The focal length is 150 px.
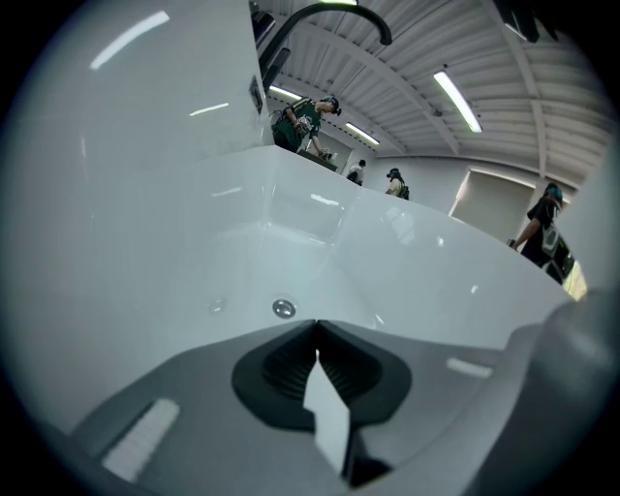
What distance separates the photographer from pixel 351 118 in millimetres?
3436

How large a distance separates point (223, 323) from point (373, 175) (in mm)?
6225

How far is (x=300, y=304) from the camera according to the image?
0.423 meters

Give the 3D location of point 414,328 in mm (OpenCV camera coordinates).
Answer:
(324, 266, 376)

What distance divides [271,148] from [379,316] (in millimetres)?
980

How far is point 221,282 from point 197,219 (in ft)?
0.728

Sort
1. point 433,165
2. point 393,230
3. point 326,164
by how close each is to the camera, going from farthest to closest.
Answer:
point 433,165
point 326,164
point 393,230

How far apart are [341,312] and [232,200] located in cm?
59.3

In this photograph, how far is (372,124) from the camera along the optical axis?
336.7cm

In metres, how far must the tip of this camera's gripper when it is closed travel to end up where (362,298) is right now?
0.540

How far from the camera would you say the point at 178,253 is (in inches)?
12.70

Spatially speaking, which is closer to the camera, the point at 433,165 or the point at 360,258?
the point at 360,258

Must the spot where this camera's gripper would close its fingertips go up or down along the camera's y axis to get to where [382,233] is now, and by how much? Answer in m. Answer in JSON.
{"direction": "up", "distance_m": 0.111}

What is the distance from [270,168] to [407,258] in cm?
81.3

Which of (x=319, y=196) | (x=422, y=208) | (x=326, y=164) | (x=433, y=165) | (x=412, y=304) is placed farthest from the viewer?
(x=433, y=165)

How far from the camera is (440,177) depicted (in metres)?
2.818

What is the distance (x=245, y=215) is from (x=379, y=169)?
5.873m

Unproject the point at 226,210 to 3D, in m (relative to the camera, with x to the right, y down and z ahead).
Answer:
(-0.338, -0.139, 0.509)

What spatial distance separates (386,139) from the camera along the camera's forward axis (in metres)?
3.567

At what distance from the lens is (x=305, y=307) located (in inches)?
16.58

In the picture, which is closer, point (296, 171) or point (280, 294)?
point (280, 294)

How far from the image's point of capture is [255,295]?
0.377 metres

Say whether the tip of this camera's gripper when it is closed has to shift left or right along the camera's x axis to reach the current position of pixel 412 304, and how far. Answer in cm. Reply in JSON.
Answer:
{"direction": "right", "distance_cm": 32.5}

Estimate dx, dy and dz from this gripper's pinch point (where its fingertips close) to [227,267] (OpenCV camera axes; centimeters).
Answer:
(-27.6, 1.4, 30.3)

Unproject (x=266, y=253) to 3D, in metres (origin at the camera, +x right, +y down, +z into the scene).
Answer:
(-0.189, 0.029, 0.578)

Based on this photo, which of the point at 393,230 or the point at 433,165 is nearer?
the point at 393,230

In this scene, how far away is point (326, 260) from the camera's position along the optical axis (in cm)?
75.4
